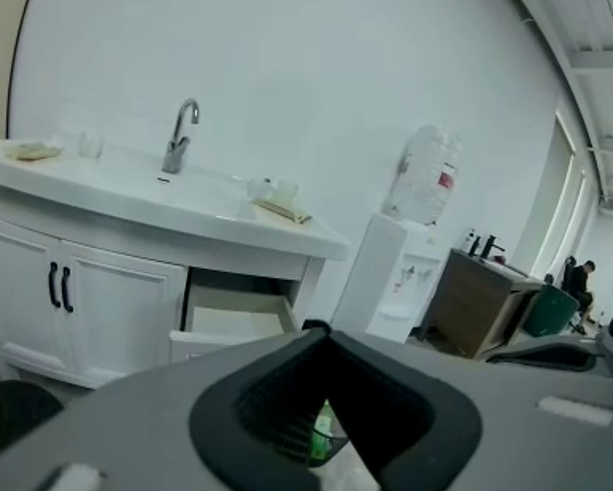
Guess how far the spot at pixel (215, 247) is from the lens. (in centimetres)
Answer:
51.0
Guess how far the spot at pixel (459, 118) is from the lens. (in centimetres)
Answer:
108.2
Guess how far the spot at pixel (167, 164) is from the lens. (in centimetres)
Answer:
71.6
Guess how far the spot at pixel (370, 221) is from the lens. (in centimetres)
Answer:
112.5
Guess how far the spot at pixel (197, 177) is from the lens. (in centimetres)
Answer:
80.9
